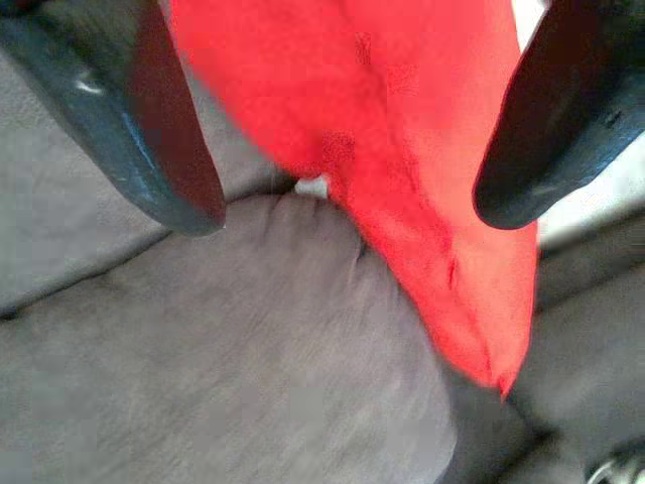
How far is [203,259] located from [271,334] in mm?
58

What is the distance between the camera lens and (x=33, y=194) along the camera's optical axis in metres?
0.20

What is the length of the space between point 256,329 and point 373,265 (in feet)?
0.26

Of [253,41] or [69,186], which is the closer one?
[253,41]

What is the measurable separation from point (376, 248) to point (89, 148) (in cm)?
18.3

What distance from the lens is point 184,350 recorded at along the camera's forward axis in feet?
0.68

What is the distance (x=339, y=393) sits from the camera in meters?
0.22

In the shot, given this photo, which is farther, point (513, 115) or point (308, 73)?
point (308, 73)

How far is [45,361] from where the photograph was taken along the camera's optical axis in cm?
21.3

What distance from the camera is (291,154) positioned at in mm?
204

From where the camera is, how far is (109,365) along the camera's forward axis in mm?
208

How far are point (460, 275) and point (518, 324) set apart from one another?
0.09 meters

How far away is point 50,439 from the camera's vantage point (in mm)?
204

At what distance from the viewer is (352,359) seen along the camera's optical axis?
220 mm

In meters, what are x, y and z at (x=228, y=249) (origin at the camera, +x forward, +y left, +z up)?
(0.228, 0.055, -0.006)

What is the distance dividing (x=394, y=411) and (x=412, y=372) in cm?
2.6

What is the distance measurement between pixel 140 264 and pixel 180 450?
0.341 feet

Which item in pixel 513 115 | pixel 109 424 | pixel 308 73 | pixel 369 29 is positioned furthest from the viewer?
pixel 109 424

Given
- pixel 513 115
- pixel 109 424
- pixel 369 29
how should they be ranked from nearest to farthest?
pixel 513 115 → pixel 369 29 → pixel 109 424

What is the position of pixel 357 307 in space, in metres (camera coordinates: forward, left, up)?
(0.225, -0.018, -0.038)

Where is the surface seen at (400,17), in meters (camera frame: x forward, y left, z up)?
(0.127, -0.024, 0.071)

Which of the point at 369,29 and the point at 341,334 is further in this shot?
the point at 341,334

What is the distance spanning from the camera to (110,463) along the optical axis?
20.3 cm
